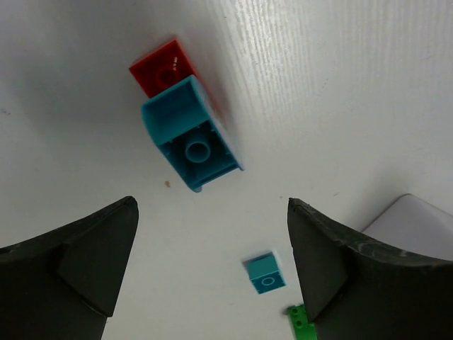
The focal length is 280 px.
Q1. Is the robot's tool lined up with the blue plastic brick located at (182, 125), allowing 2 cm of error?
[A] No
[B] Yes
A1. A

Q2. How much distance separates the camera from the blue plastic brick located at (182, 125)?
[A] 4.1 cm
[B] 14.2 cm
[C] 7.6 cm
[D] 26.4 cm
A2. B

